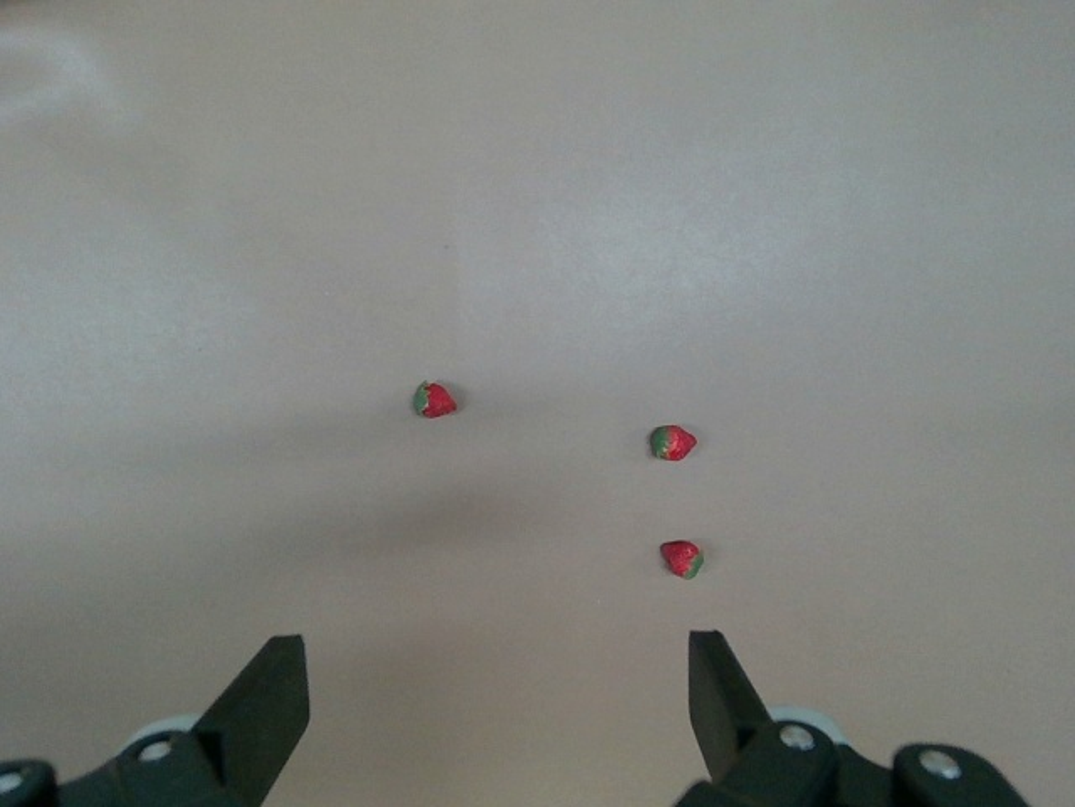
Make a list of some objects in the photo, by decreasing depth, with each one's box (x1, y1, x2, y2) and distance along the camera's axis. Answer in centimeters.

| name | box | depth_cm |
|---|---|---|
| red strawberry | [660, 541, 704, 580] | 59.8 |
| red strawberry | [650, 425, 697, 461] | 58.4 |
| red strawberry | [413, 382, 457, 419] | 58.2 |

